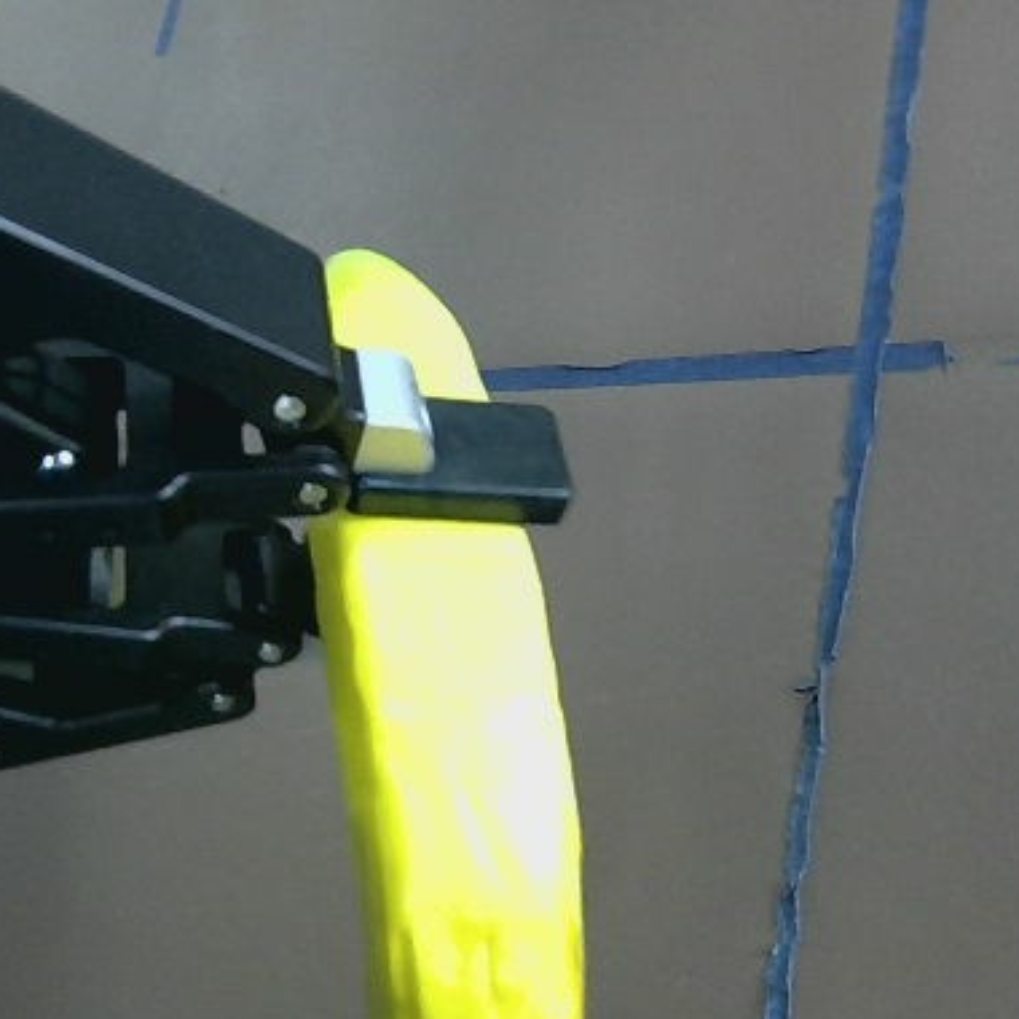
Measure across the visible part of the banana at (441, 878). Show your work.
Real size ≈ 3.6 cm
Edges: (362, 884), (579, 869)
Size in pixels = √((579 - 362)² + (884 - 869)²) = 218 px
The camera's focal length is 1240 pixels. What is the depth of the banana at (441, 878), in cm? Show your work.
Depth = focal length × real size / size in pixels = 1240 × 3.6 / 218 = 20.5 cm
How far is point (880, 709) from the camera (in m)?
0.371
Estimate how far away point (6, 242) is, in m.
0.159
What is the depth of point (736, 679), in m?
0.398
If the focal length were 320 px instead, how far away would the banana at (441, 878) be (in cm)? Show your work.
Depth = focal length × real size / size in pixels = 320 × 3.6 / 218 = 5.3 cm
